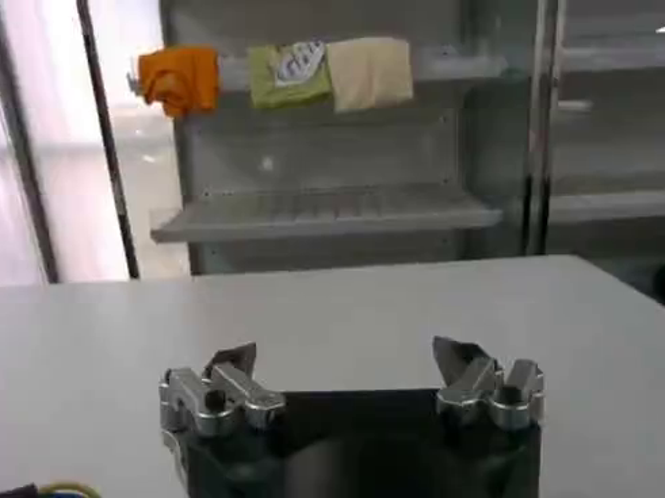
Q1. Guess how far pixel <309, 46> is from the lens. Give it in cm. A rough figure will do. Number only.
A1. 105

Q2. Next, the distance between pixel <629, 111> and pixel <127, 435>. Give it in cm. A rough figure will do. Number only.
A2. 164

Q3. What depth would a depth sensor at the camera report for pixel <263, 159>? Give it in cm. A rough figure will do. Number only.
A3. 146

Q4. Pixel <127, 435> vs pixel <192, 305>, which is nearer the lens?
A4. pixel <127, 435>

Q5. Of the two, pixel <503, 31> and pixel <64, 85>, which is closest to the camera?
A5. pixel <503, 31>

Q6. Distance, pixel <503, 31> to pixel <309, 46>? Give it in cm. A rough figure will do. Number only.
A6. 48

